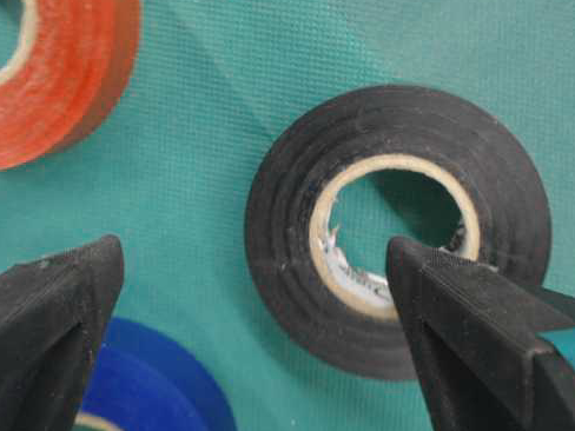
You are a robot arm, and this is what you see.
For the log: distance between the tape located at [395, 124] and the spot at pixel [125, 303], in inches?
approximately 3.5 in
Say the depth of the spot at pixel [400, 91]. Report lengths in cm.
approximately 16.5 cm
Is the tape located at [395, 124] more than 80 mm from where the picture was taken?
yes
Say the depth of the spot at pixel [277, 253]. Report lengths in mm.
approximately 175 mm
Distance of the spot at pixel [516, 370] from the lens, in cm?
approximately 9.1 cm
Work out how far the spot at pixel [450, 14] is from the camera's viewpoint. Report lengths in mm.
approximately 183 mm
